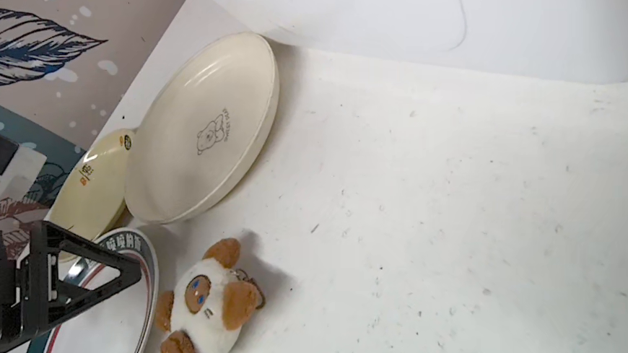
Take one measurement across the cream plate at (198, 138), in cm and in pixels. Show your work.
Physical span ≈ 19.8 cm
Edge pixels: (136, 219), (269, 45)
Apparent span = √((269 − 136)² + (219 − 45)²) = 219 px
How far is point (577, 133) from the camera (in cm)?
28.1
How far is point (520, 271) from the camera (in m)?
0.262
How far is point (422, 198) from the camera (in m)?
0.317
